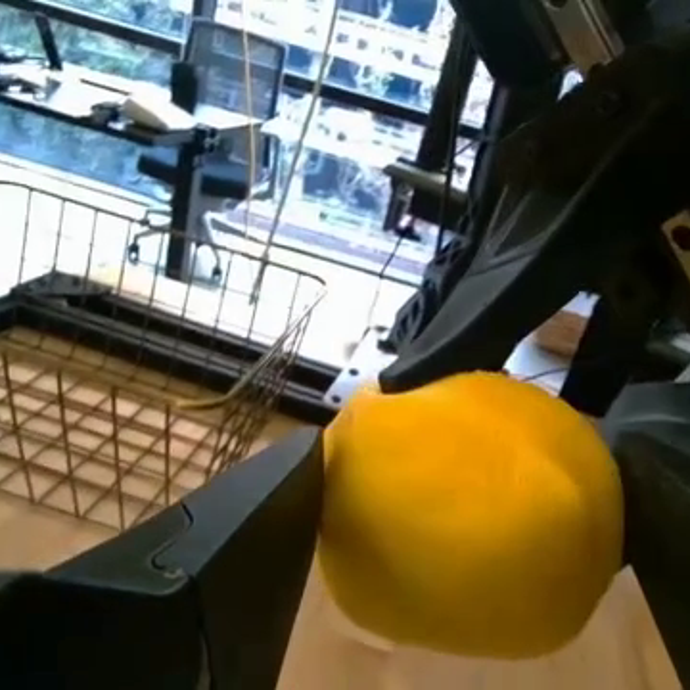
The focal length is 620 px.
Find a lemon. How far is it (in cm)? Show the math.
Position in the image: (474, 503)
Edges: (324, 506), (621, 522)
Size in pixels = sqrt((621 - 324)^2 + (522 - 506)^2) = 297 px
True size ≈ 4.6 cm
Depth = focal length * true size / size in pixels = 620 * 4.6 / 297 = 9.6 cm
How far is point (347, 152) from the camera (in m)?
3.098
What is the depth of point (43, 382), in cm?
47.3
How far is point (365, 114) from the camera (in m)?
3.013
